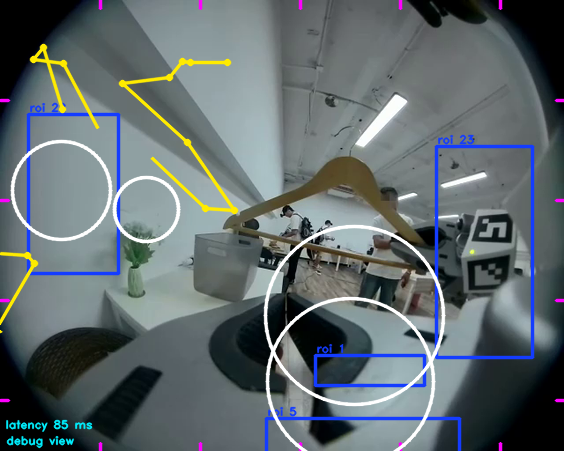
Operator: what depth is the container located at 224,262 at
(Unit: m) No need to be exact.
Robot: 0.5
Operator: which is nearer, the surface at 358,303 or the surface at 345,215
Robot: surface at 358,303
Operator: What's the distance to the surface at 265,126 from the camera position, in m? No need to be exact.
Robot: 1.3
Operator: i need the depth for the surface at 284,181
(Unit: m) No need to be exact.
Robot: 5.2
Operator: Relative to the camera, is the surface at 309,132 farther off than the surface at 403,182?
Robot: No.
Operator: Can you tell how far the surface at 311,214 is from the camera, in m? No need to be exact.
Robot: 5.1
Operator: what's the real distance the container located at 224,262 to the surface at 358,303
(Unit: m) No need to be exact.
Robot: 1.7
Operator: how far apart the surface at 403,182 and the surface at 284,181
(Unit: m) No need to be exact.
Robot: 4.6
